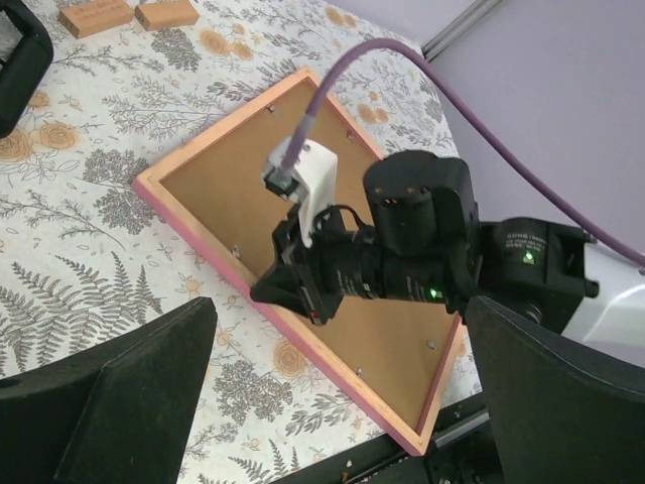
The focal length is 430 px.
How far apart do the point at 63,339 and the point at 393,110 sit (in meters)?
0.62

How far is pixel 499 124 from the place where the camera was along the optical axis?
2.807ft

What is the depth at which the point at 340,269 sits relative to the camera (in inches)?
13.91

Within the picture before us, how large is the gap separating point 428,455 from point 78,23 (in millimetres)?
622

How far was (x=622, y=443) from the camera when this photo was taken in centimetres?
6.3

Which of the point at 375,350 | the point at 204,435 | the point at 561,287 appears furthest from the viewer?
the point at 375,350

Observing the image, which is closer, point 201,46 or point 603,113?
point 201,46

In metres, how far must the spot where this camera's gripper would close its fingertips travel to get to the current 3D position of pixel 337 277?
0.21

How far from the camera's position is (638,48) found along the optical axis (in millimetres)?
663

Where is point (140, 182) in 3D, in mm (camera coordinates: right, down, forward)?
(-172, -57, 423)

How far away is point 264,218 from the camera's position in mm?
510

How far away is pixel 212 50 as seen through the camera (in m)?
0.56

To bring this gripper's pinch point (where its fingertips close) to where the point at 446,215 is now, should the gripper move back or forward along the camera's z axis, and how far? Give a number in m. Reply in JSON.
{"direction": "forward", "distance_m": 0.130}

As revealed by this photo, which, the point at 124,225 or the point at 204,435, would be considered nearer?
the point at 204,435

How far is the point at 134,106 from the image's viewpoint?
0.47m

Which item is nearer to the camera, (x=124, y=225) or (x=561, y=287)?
(x=561, y=287)

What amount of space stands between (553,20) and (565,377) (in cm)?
89.5

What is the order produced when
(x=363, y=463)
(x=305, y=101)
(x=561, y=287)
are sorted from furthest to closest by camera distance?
(x=305, y=101) > (x=363, y=463) > (x=561, y=287)

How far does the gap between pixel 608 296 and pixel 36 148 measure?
469mm

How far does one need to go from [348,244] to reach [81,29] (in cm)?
36.2

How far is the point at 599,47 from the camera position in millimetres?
709

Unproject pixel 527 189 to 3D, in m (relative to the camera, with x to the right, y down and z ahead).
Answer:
(0.394, -0.101, 0.807)

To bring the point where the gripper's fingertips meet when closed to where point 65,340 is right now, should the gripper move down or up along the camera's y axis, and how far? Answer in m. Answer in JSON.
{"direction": "down", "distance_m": 0.058}

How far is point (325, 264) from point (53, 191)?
0.25m

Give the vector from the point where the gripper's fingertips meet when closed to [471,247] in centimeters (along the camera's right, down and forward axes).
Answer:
(9.6, -1.6, 14.5)

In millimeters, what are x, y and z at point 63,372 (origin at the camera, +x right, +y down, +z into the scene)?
(-48, 24, 83)

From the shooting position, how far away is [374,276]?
0.34 m
